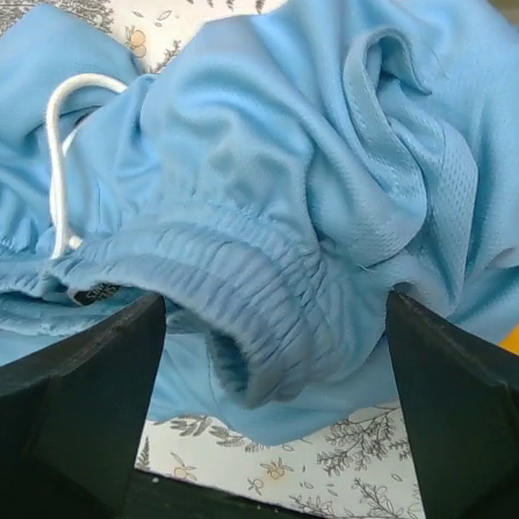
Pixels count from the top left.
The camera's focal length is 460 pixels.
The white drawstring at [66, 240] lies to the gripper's left.
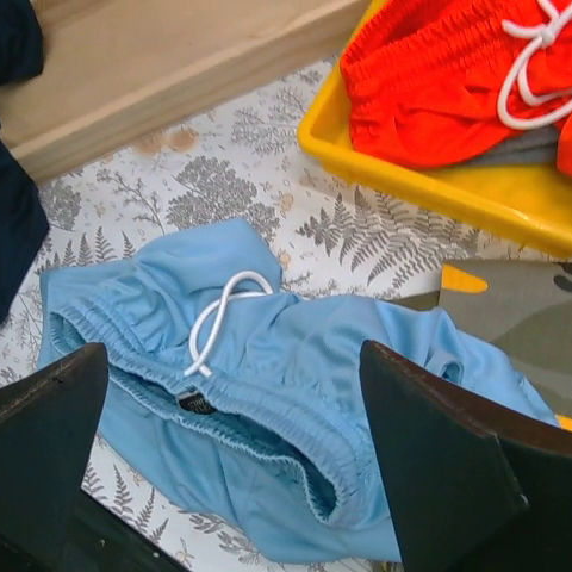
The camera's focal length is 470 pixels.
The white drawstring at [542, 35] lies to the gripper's right.
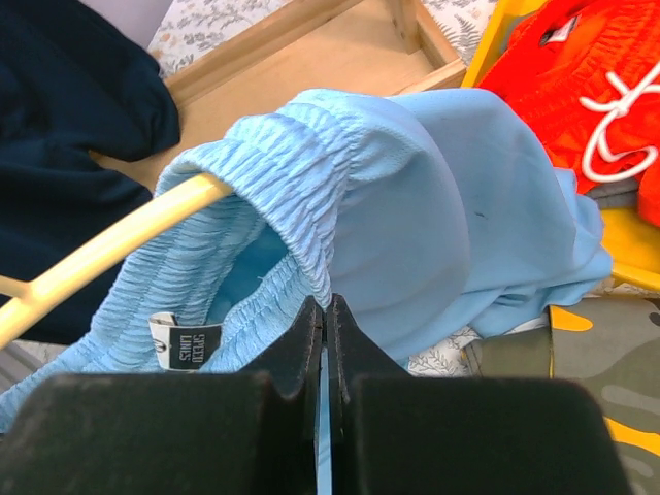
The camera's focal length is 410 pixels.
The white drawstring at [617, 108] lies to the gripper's right.
